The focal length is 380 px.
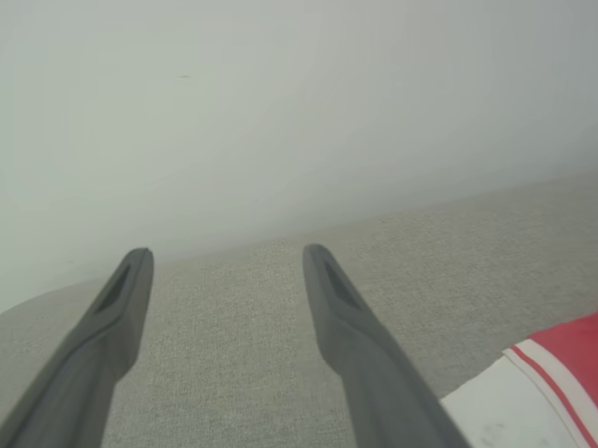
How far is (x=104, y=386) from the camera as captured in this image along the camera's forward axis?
7.0 centimetres

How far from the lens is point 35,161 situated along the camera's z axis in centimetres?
48.2

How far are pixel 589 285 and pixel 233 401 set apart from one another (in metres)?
0.25

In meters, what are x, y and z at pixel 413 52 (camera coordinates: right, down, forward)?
(0.141, -0.216, 0.497)

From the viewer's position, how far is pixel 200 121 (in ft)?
1.62

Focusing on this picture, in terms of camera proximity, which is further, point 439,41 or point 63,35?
point 439,41

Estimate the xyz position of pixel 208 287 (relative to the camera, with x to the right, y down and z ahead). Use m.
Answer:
(-0.085, 0.060, 0.348)

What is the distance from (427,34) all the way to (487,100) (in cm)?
12.8

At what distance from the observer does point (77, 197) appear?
51.7cm

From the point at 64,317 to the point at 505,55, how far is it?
61.0cm

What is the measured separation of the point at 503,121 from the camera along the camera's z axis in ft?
1.84

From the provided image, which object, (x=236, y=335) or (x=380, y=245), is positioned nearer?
(x=236, y=335)

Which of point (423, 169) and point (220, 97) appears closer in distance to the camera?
point (220, 97)

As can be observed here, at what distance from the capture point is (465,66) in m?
0.52

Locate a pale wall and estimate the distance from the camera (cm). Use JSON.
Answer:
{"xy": [217, 79], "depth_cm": 47.3}

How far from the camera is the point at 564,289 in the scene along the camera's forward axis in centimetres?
27.9

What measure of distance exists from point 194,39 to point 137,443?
1.406 feet

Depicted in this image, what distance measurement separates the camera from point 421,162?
57.4 centimetres
